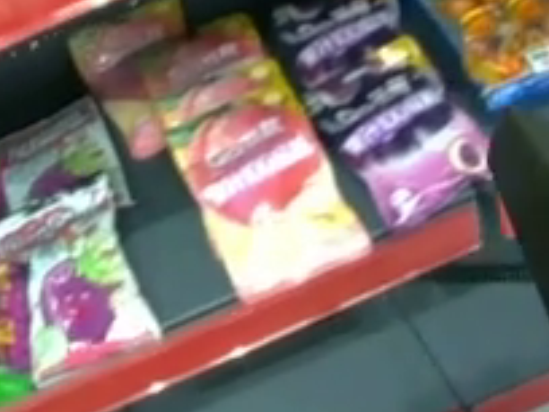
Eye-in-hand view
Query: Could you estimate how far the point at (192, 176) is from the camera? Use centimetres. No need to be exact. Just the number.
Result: 74
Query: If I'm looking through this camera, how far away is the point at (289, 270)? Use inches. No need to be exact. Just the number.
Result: 28
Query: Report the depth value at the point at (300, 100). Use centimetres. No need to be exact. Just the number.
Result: 79
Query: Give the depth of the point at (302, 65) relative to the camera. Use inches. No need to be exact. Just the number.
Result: 32
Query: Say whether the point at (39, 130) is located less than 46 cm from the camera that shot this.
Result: No.
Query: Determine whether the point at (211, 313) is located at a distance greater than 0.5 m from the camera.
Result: Yes.
